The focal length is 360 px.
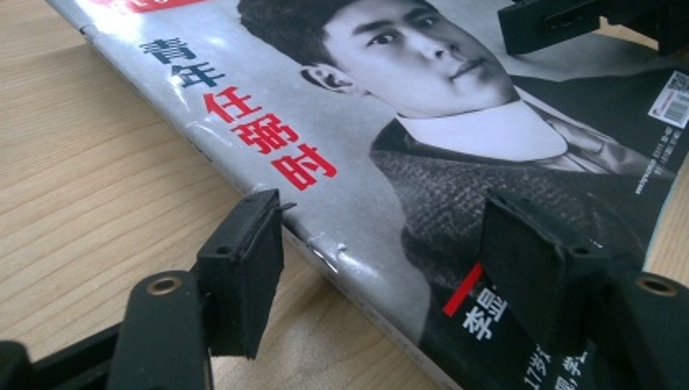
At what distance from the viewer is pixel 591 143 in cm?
13.9

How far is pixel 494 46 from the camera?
0.606 feet

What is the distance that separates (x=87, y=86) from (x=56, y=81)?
1.5cm

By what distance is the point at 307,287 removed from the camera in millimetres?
133

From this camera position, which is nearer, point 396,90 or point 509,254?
point 509,254

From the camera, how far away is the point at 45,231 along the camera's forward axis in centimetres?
13.2

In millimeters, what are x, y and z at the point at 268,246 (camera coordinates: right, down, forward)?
(-18, 12, 83)

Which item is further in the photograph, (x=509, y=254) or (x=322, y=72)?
(x=322, y=72)

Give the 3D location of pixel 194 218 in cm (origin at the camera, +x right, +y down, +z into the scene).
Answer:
(-6.1, 1.0, 14.4)

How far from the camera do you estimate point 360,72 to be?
0.157 m

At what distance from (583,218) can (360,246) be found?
70 millimetres

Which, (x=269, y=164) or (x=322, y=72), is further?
(x=322, y=72)

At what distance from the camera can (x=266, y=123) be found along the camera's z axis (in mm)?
129

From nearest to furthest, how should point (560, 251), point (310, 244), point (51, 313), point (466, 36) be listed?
point (560, 251) → point (310, 244) → point (51, 313) → point (466, 36)

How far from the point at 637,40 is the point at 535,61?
0.085 meters

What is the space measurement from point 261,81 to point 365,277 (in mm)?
96

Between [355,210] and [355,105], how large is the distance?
5.4 centimetres

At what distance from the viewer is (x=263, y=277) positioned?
8.0cm

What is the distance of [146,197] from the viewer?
14.6cm

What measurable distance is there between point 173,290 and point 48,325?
0.280ft

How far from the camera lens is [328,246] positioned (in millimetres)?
89

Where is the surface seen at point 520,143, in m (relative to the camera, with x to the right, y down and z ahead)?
(0.066, -0.019, 0.133)

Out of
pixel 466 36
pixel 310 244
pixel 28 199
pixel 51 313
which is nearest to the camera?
pixel 310 244
